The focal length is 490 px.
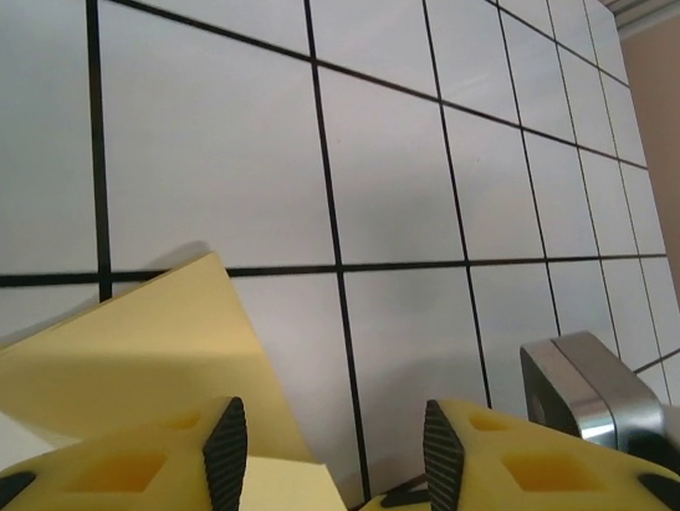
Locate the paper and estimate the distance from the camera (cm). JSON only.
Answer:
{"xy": [119, 351], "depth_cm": 15.2}

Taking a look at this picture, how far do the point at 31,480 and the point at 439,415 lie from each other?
0.059m

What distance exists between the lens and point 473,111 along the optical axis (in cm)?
32.3

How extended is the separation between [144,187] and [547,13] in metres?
0.430

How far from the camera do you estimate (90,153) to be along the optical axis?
0.156 m

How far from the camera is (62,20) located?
156 mm

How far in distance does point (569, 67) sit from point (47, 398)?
1.602 ft

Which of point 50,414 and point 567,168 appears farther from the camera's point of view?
point 567,168

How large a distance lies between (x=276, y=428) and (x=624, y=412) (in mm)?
115

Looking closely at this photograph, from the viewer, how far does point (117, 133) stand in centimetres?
16.2

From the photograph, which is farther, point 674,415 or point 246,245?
point 246,245

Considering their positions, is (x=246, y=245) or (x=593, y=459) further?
(x=246, y=245)

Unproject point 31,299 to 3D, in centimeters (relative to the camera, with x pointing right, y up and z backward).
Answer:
(-8.8, -1.2, -13.8)

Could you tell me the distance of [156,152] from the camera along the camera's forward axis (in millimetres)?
171

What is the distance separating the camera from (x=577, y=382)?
0.142m

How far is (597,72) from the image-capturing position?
0.511 meters

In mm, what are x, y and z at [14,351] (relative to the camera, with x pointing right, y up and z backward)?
(-90, -27, -134)

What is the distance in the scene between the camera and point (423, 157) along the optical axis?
27.6 centimetres
